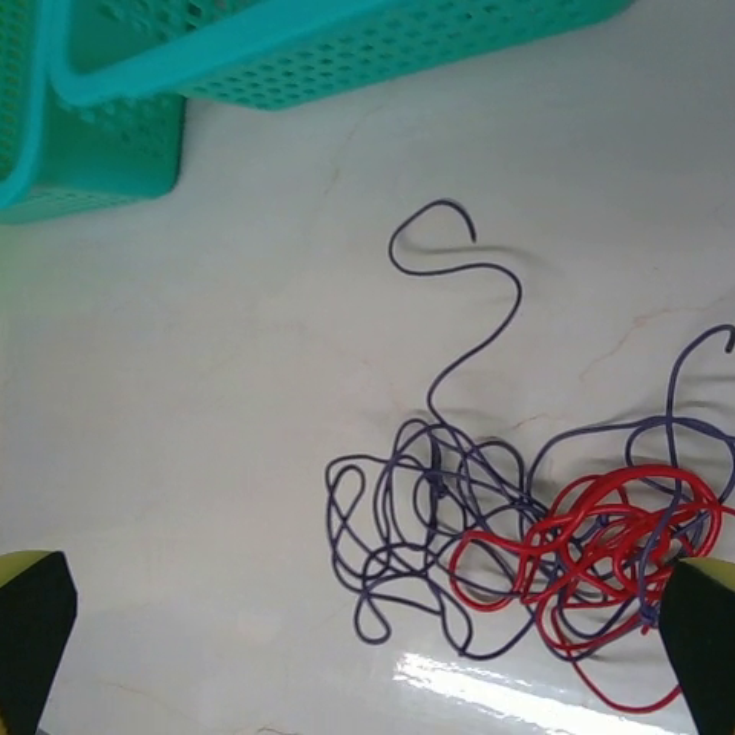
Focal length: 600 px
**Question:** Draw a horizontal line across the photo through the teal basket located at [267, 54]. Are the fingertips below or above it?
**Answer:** Below.

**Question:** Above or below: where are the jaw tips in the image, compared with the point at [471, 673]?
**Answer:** Above.

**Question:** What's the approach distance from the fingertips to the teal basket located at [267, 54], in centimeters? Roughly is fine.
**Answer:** Around 16 centimeters.

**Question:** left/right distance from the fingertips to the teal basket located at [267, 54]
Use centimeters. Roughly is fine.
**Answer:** Left 3 centimeters.

